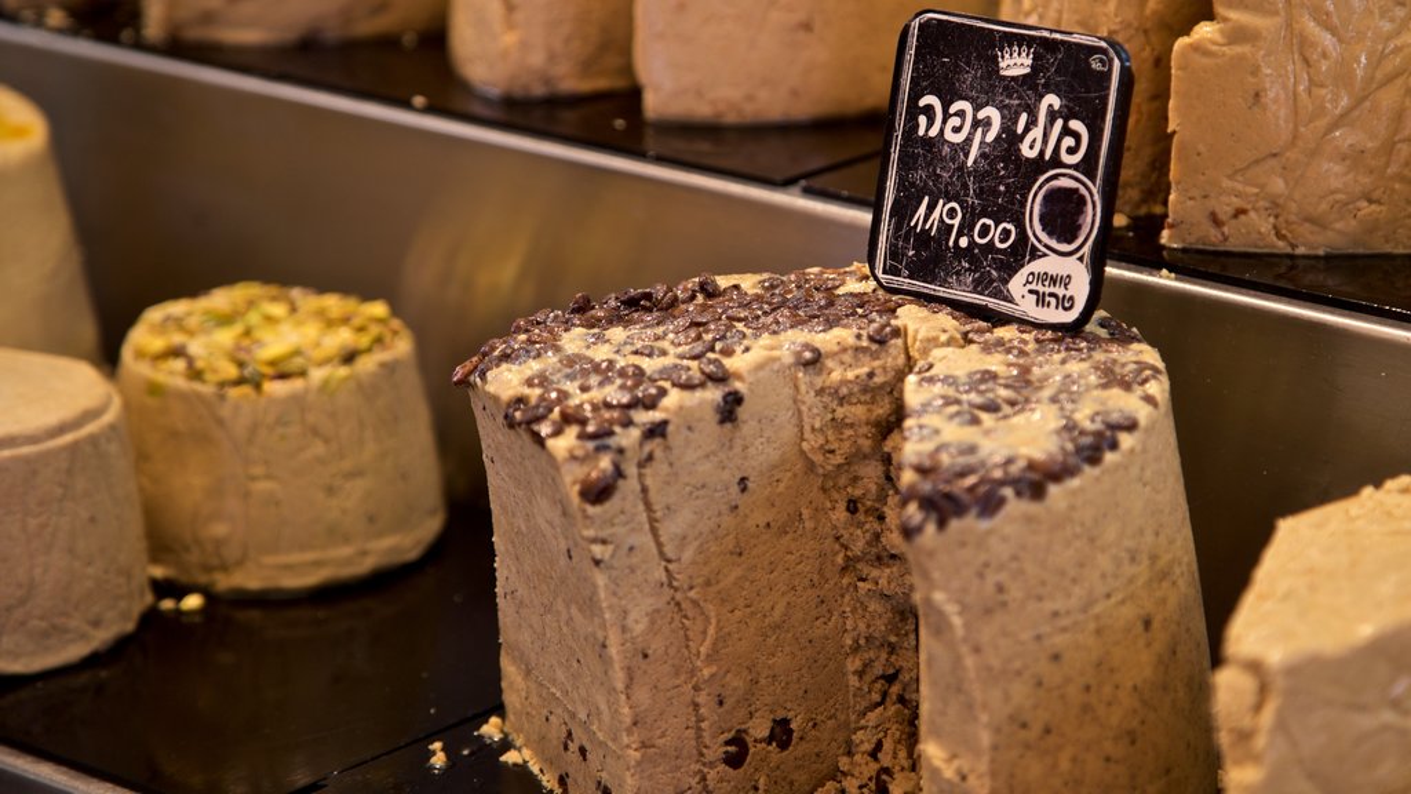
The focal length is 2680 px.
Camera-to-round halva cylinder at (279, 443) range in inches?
approx. 39.8 in
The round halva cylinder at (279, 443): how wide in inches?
approx. 5.1 in
